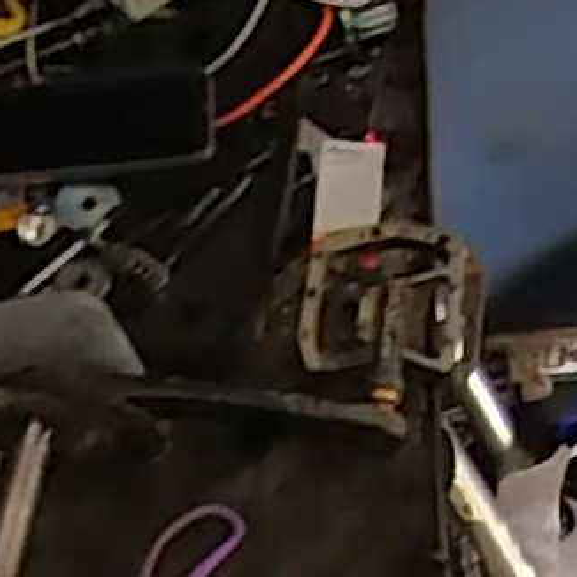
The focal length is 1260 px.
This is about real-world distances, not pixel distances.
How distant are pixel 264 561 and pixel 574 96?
574 millimetres

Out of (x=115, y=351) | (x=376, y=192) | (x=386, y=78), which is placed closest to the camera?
(x=115, y=351)

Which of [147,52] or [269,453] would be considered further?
[147,52]

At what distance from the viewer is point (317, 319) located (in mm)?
718

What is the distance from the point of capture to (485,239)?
1.189 metres

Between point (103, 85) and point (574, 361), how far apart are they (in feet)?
2.406

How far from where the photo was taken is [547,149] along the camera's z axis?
1.111 metres

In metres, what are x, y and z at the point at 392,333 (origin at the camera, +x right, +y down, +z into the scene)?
(0.058, 0.025, 0.700)

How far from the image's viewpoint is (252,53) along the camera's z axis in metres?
0.817

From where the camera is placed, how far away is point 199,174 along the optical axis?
0.749m

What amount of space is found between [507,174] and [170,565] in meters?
0.587

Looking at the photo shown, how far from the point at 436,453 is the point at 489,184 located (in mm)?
502

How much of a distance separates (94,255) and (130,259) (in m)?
0.021

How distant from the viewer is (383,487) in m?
0.678

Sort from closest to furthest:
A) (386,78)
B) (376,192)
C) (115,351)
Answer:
(115,351), (376,192), (386,78)

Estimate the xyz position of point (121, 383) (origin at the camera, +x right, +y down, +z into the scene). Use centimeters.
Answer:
(-8.4, 4.8, 65.5)

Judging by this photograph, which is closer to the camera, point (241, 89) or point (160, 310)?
point (160, 310)

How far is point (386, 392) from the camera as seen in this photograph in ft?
2.263

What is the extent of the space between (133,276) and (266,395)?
0.115m

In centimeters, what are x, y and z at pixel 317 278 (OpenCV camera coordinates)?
(1.7, -0.6, 73.4)

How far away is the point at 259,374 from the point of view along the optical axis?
2.277 feet

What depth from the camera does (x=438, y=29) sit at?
102.0 centimetres

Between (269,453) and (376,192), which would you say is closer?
(269,453)
